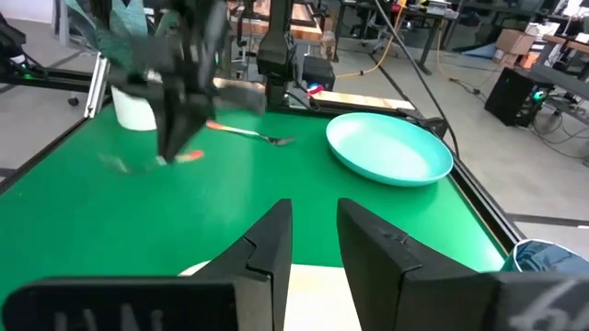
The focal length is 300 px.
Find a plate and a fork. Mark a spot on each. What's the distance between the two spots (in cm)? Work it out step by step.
Plate: at (383, 146), depth: about 61.5 cm
Fork: at (279, 142), depth: about 58.4 cm
Gap in the image plane: about 21.1 cm
Depth gap = 61.5 - 58.4 = 3.1 cm
Total distance = sqrt(gap in the image plane^2 + depth gap^2) = sqrt(21.1^2 + 3.1^2) = 21.3 cm
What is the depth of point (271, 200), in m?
0.45
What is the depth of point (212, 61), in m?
0.33
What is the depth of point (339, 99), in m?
0.77
